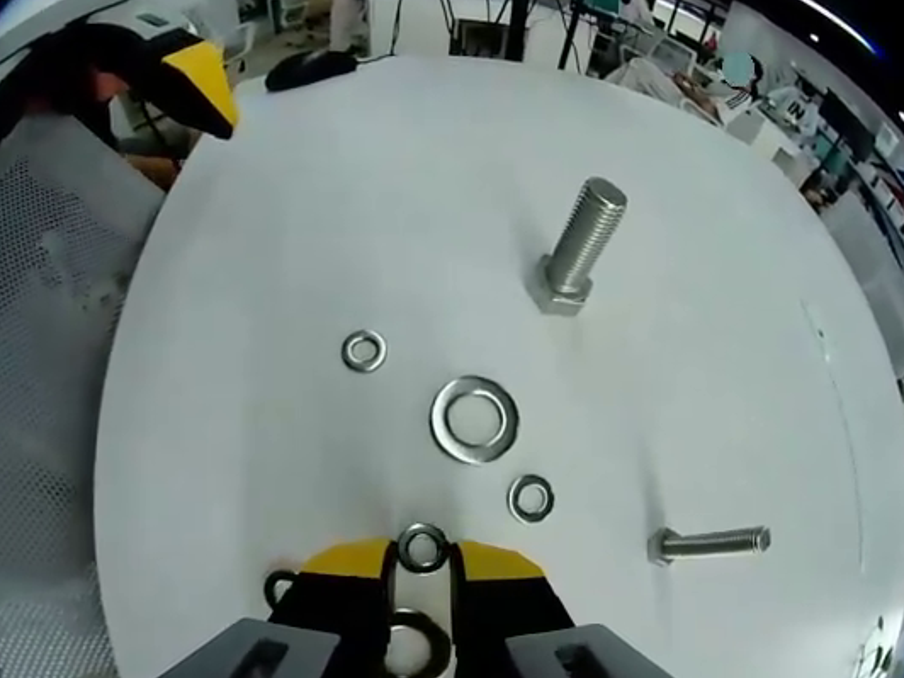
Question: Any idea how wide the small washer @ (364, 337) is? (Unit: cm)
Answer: I'd put it at 1.9 centimetres.

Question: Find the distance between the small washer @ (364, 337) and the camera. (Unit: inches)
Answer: Close to 6.0 inches.

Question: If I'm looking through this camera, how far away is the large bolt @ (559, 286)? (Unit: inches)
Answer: The depth is 5.8 inches.

